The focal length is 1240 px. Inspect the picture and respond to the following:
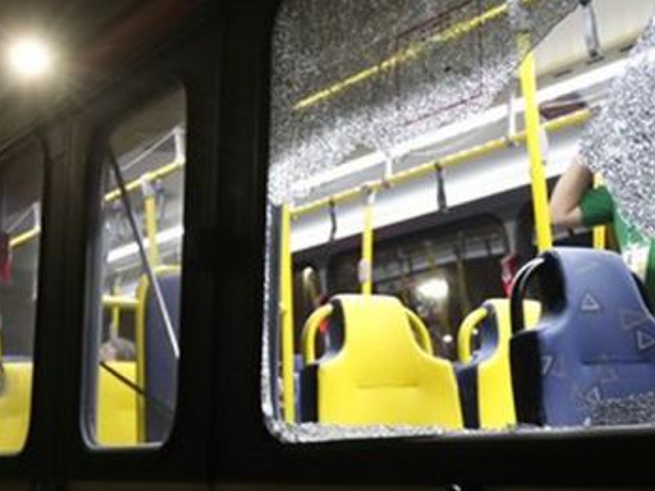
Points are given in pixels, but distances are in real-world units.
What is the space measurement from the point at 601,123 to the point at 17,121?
2347 mm

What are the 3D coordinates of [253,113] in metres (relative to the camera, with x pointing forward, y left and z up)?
(2.57, 0.15, 0.27)

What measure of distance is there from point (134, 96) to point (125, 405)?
31.4 inches

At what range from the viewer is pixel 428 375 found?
3.70m

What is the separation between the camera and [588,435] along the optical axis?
1.68 m

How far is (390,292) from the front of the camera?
5.43 meters

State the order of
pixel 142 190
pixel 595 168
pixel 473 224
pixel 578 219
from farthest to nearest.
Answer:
1. pixel 473 224
2. pixel 142 190
3. pixel 578 219
4. pixel 595 168

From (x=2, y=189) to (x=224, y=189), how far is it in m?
1.61

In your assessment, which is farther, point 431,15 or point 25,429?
point 25,429

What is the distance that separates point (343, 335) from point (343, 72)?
1.28m

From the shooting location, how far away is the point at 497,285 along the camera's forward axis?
5125 mm

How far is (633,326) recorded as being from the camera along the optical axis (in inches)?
92.9

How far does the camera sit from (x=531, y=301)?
3.89m

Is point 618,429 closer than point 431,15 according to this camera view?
Yes

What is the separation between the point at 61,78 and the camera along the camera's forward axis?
3.60 metres

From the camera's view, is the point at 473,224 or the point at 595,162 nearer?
the point at 595,162

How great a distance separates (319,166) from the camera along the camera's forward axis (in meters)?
2.69

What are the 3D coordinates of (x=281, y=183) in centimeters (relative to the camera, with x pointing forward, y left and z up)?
(259, 9, 13)

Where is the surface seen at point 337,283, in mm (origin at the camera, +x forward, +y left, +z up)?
(5299, -47, -160)

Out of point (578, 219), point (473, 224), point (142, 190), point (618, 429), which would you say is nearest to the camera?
point (618, 429)

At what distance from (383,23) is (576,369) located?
2.52 feet

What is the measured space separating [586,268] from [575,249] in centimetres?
5

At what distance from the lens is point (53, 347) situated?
350 cm
